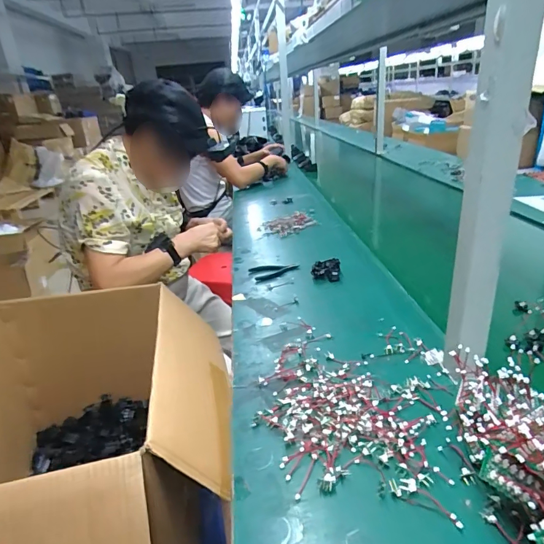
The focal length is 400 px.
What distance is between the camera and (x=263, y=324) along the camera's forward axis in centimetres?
73.6

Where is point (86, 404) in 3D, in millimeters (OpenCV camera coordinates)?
(-469, 335, 1024)

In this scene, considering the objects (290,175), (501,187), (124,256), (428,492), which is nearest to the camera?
(428,492)

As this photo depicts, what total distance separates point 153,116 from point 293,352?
2.285ft

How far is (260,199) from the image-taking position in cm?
156.8

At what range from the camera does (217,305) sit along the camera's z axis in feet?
4.580

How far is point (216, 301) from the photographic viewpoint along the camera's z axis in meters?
1.397

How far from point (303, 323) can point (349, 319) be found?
0.273 ft

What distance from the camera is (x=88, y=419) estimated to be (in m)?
0.986

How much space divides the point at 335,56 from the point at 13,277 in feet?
7.191

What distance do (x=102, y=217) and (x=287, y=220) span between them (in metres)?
0.529

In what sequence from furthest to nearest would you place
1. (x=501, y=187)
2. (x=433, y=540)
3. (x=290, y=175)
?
1. (x=290, y=175)
2. (x=501, y=187)
3. (x=433, y=540)

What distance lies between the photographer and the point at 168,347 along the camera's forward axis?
80.1 cm

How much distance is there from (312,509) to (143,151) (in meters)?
0.979

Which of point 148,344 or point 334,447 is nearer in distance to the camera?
point 334,447

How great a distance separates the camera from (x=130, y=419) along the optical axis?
3.170 feet

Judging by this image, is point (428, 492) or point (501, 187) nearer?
point (428, 492)

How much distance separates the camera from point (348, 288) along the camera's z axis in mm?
844

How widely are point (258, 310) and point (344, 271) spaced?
0.237 m

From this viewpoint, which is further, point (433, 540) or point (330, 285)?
point (330, 285)

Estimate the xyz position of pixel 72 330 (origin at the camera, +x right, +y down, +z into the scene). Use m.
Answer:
(-0.466, 0.135, 0.943)

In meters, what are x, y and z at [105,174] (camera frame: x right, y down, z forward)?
(-0.403, -0.235, 0.977)

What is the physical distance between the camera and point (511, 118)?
1.367 ft
